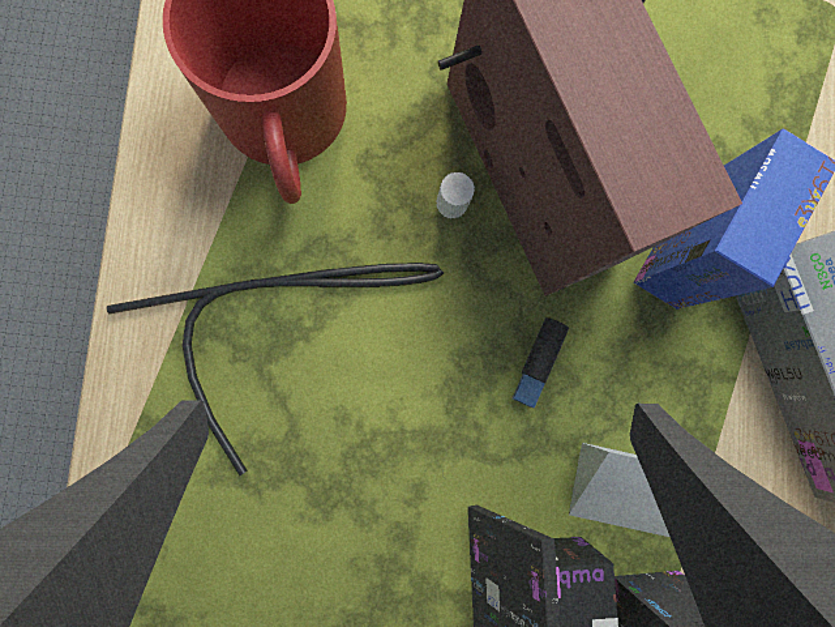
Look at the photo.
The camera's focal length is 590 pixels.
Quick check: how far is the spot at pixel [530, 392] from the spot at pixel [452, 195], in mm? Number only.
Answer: 129
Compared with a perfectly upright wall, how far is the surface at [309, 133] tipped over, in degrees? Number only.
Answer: 1
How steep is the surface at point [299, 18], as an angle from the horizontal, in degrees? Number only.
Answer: 89
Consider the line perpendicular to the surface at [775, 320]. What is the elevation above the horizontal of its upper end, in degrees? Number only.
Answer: 0
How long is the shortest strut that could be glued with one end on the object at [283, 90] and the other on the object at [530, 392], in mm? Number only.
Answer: 167
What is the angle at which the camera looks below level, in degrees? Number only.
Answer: 83
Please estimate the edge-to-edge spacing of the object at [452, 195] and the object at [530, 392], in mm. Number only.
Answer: 85
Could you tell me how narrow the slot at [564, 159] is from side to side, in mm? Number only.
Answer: 13
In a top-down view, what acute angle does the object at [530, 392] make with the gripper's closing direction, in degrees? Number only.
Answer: 66
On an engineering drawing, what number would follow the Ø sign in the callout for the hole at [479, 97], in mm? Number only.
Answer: 40
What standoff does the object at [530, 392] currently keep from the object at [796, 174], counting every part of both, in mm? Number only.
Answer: 55
